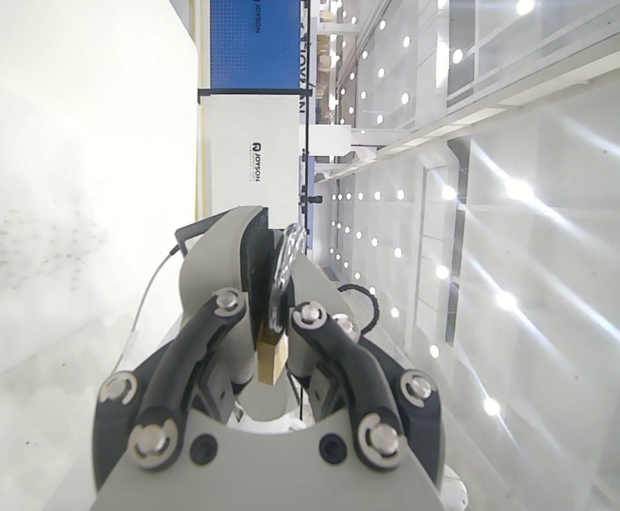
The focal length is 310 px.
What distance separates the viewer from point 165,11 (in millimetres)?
430

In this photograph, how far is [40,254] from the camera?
0.22 meters

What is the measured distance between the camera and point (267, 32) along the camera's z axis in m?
2.76

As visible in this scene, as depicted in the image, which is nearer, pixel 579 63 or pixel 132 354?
pixel 132 354

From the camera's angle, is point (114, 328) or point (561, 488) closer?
point (114, 328)

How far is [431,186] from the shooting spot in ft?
23.74

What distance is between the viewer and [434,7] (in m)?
5.97

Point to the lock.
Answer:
(269,359)

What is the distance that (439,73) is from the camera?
6.23 meters

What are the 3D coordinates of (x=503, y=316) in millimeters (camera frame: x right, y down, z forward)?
(3556, 1126, 5961)

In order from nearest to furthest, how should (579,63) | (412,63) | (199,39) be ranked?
(199,39)
(579,63)
(412,63)

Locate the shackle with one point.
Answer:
(284, 275)

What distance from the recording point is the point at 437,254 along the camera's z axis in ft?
23.54

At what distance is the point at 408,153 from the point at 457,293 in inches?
139.62

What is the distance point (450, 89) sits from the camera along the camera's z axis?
6278mm

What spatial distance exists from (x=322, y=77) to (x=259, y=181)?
6845 millimetres

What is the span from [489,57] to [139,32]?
713.4cm

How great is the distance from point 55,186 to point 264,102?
10.009 ft

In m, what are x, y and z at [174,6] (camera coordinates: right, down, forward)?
(-1.048, -1.951, 2.105)
